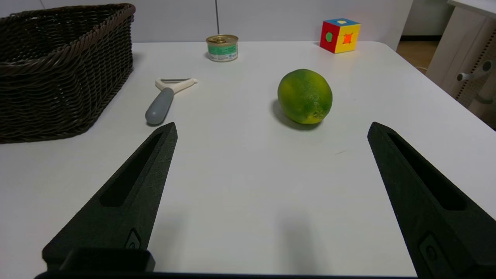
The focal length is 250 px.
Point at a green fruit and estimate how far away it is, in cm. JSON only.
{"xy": [305, 96], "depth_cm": 29.6}
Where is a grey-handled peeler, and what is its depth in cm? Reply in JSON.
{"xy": [160, 104], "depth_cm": 35.0}
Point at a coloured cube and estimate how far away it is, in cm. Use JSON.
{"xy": [340, 35], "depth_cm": 52.4}
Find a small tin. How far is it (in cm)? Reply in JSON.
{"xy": [221, 47], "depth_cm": 49.4}
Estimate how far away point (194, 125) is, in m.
0.339
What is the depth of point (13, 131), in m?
0.298
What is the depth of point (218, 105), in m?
0.379
